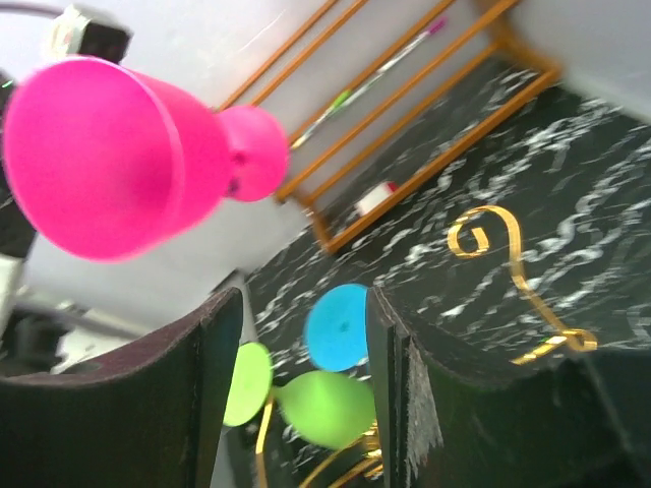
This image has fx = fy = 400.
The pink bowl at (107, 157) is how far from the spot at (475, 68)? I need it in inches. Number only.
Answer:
30.3
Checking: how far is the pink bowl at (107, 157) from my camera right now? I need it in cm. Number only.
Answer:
19.3
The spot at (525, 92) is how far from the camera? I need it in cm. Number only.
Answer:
65.2
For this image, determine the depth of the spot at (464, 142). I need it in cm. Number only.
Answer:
68.9
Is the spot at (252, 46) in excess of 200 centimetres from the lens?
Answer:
no
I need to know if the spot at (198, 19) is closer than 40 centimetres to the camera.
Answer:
no
